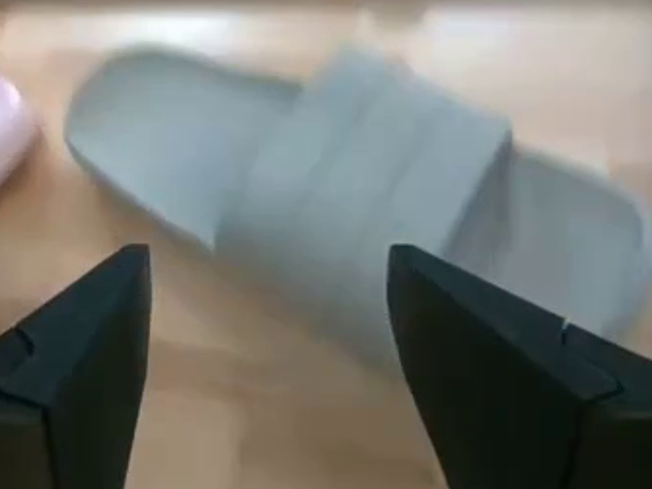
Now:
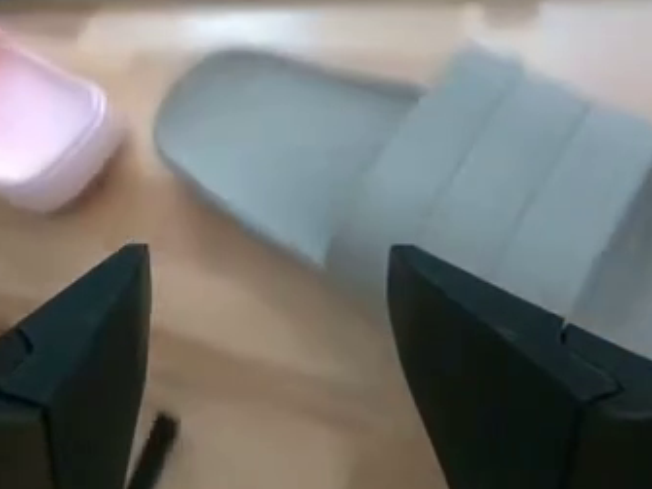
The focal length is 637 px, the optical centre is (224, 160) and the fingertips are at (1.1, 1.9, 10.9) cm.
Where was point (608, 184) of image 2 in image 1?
[460, 169]
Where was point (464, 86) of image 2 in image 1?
[339, 85]
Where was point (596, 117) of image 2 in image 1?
[454, 112]
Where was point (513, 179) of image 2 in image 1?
[380, 167]
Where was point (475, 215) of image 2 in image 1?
[347, 200]
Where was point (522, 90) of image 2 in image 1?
[392, 88]
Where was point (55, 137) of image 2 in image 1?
out of view
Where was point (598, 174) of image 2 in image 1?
[452, 161]
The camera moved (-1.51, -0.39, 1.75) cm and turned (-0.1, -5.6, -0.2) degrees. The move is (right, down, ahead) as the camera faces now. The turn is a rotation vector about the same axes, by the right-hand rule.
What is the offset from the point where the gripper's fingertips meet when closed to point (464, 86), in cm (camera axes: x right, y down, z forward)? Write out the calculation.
Same point in image 1: (339, 85)
Lens distortion: small
With the camera's turn undone = (339, 85) rotated by (0.1, 5.6, 0.2) degrees = (405, 83)
Parallax in x = 405 - 464 = -59 px
Pixels from centre = 405 - 224 = 181 px
Depth = (focal length * move right - pixels from centre * move ahead) / parallax = (637 * (-1.51) - 181 * 1.75) / (-59) = (-961.87 - 316.75) / (-59) = -1278.62 / (-59) = 21.7 cm
Right of the camera = (x - centre x) * depth / focal length = (464 - 224) * 21.7 / 637 = 8.2 cm
Down from the camera = (y - centre y) * depth / focal length = (86 - 160) * 21.7 / 637 = -2.5 cm
From the fingertips = (right, down, depth) - fingertips = (8.2, -2.5, 21.7) - (1.1, 1.9, 10.9) = (7.1, -4.4, 10.8) cm
Between the fingers? no
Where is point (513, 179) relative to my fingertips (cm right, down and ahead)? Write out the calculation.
Same point in image 1: (380, 167)
Lens distortion: small
With the camera's turn undone = (380, 167) rotated by (0.1, 5.6, 0.2) degrees = (448, 167)
Parallax in x = 448 - 513 = -65 px
Pixels from centre = 448 - 224 = 224 px
Depth = (focal length * move right - pixels from centre * move ahead) / parallax = (637 * (-1.51) - 224 * 1.75) / (-65) = (-961.87 - 392) / (-65) = -1353.87 / (-65) = 20.8 cm
Right of the camera = (x - centre x) * depth / focal length = (513 - 224) * 20.8 / 637 = 9.4 cm
Down from the camera = (y - centre y) * depth / focal length = (179 - 160) * 20.8 / 637 = 0.6 cm
From the fingertips = (right, down, depth) - fingertips = (9.4, 0.6, 20.8) - (1.1, 1.9, 10.9) = (8.3, -1.3, 9.9) cm
Between the fingers? no
